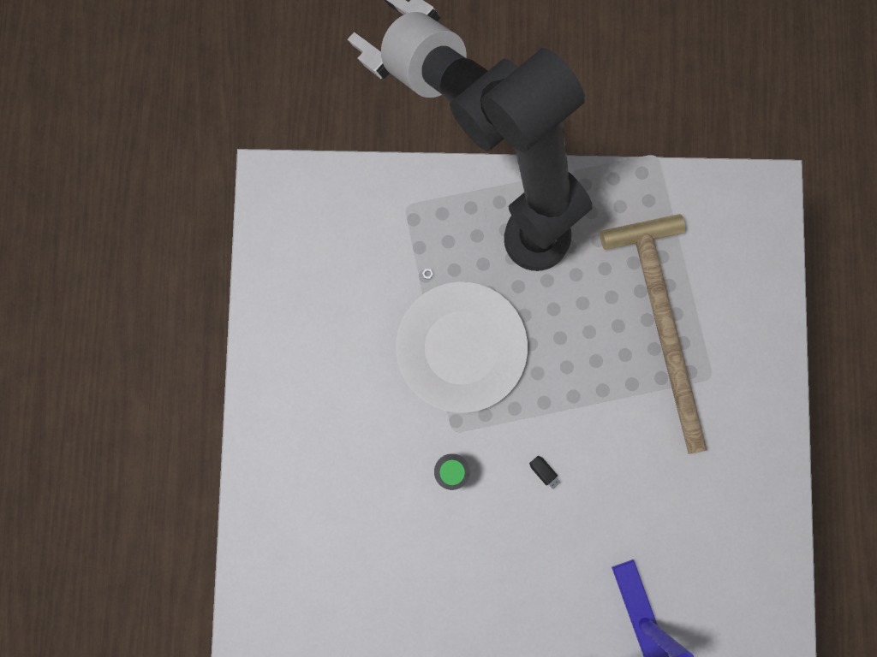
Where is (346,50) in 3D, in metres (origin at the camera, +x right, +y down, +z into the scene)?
(-0.210, -0.633, 2.149)

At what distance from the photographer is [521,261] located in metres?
1.255

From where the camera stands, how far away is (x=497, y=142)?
1.010m

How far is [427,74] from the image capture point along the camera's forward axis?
107.0cm

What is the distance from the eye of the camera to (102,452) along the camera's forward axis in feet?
6.675

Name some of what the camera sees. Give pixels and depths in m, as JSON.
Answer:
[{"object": "plate", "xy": [462, 347], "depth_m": 1.268}, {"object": "bottle", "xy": [451, 471], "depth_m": 1.142}]

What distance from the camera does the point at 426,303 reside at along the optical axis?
1.266 metres

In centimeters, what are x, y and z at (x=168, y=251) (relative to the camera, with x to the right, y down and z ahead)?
(-59.8, -17.2, 209.1)

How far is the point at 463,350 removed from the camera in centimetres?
126.8

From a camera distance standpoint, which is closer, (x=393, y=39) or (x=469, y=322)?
(x=393, y=39)

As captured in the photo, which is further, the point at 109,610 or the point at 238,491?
the point at 109,610

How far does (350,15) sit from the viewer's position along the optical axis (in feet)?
7.087

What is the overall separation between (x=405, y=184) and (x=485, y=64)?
3.092ft

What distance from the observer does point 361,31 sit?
215.5 cm

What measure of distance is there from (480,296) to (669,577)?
1.459 feet

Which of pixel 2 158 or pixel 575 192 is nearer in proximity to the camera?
pixel 575 192

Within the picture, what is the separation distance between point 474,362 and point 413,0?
0.467 meters

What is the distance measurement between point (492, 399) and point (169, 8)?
1.414m
